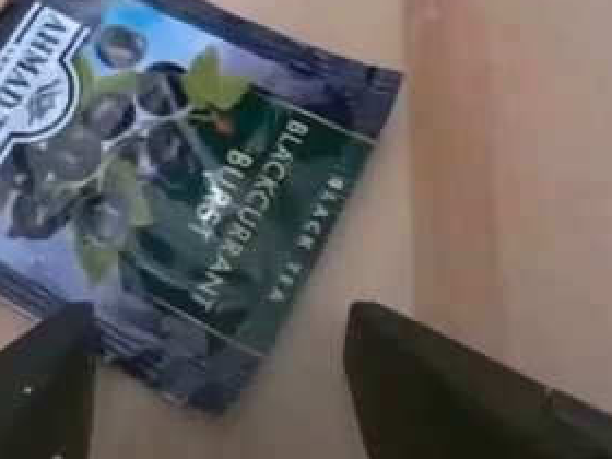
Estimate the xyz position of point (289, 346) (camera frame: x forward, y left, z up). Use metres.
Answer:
(0.114, 0.003, -0.018)

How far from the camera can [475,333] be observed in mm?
118

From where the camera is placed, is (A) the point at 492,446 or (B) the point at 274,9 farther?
(B) the point at 274,9

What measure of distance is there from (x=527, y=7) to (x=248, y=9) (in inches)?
2.01

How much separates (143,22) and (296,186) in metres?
0.04

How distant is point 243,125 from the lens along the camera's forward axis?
12.1 cm

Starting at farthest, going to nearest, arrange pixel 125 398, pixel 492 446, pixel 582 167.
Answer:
pixel 582 167, pixel 125 398, pixel 492 446

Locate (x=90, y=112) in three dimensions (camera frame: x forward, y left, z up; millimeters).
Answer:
(118, 37, 20)

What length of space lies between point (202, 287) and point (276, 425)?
24 mm

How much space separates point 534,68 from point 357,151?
0.122ft

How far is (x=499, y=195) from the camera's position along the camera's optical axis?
0.13 metres

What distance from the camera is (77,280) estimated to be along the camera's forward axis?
110mm

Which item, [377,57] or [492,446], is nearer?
[492,446]

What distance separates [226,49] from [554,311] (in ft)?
0.23

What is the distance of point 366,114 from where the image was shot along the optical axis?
125mm

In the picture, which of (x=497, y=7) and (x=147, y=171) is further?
(x=497, y=7)

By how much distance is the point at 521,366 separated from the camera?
11.7 centimetres

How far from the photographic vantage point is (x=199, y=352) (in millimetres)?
109

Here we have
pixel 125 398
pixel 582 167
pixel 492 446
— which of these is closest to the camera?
pixel 492 446

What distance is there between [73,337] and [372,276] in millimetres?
52

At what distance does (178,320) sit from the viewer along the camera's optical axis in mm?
110

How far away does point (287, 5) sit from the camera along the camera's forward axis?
0.13 m

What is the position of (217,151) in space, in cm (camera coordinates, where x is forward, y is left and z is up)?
(11.9, 1.5, 1.3)
